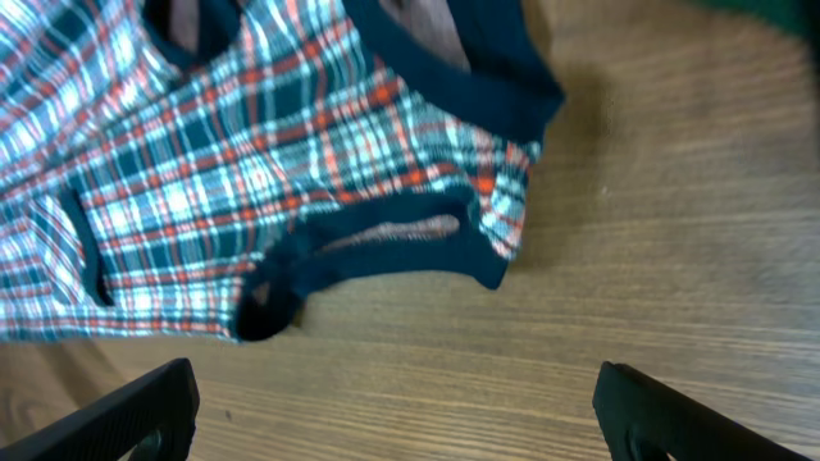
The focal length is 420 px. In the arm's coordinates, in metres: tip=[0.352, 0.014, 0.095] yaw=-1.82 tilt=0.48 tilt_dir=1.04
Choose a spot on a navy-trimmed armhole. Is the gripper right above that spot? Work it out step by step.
Navy-trimmed armhole: pixel (69, 197)
Where the gripper would land: (497, 265)
Gap right in the picture ≈ -0.387 m
Gap up in the picture ≈ -0.020 m (as if seen from straight overhead; perspective puts the point's pixel above the landing spot)
Picture right, in the arm's axes = (cos(yaw), sin(yaw)) = (cos(-1.82), sin(-1.82)) = (-0.247, -0.969)
Picture up, in the arm's axes = (-sin(yaw), cos(yaw)) = (0.969, -0.247)
Move = gap right × picture right + gap up × picture up = -0.387 × (-0.247, -0.969) + (-0.020) × (0.969, -0.247) = (0.076, 0.380) m
Target = tip + move = (0.352, 0.014) + (0.076, 0.380) = (0.428, 0.394) m
Length of the move = √(0.076² + 0.380²) = 0.388 m
Lined up (within 0.02 m)? 0.388 ≥ 0.02, so no
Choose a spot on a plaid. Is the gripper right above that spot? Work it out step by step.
Plaid: pixel (291, 133)
Where the gripper would land: (497, 265)
Gap right in the picture ≈ -0.114 m
Gap up in the picture ≈ 0.045 m
Picture right, in the arm's axes = (cos(yaw), sin(yaw)) = (cos(-1.82), sin(-1.82)) = (-0.247, -0.969)
Picture up, in the arm's axes = (-sin(yaw), cos(yaw)) = (0.969, -0.247)
Move = gap right × picture right + gap up × picture up = -0.114 × (-0.247, -0.969) + 0.045 × (0.969, -0.247) = (0.072, 0.099) m
Target = tip + move = (0.352, 0.014) + (0.072, 0.099) = (0.424, 0.113) m
Length of the move = √(0.072² + 0.099²) = 0.122 m
Lined up (within 0.02 m)? 0.122 ≥ 0.02, so no
